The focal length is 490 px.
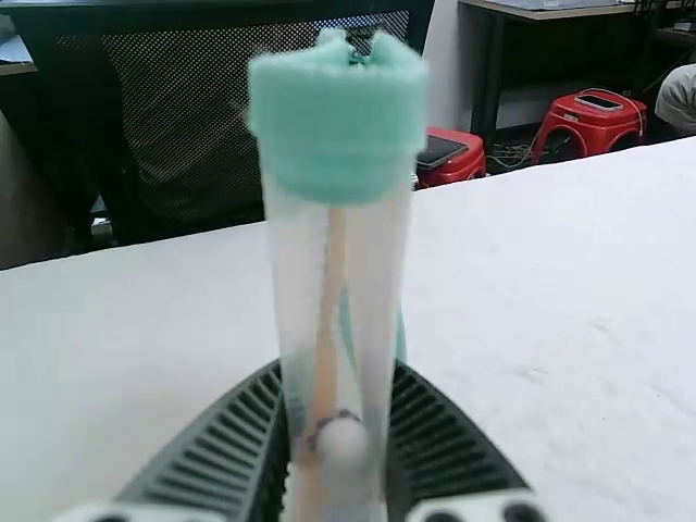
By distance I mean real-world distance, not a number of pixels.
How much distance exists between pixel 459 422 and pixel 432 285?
0.966ft

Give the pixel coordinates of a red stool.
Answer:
[593, 121]

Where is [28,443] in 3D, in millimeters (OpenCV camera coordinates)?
(-202, 110, 310)

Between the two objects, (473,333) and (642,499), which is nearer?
(642,499)

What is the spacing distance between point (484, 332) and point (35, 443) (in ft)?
0.989

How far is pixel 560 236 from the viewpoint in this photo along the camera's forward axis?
16.84 inches

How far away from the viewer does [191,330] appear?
1.239 ft

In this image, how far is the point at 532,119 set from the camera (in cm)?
219.7

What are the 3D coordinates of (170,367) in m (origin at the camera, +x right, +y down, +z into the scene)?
(-0.125, 0.069, 0.347)

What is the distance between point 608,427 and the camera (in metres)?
0.271

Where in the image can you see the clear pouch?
(338, 251)

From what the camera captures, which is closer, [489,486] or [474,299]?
[489,486]

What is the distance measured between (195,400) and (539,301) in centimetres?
25.2

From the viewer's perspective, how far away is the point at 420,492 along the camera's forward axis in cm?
8.9

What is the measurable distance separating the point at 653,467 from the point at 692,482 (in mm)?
18

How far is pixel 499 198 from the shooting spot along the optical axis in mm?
496

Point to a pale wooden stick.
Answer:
(326,295)

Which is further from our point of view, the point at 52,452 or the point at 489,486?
the point at 52,452

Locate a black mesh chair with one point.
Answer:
[196, 121]

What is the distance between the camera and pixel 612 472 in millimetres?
250

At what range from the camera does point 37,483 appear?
0.933ft
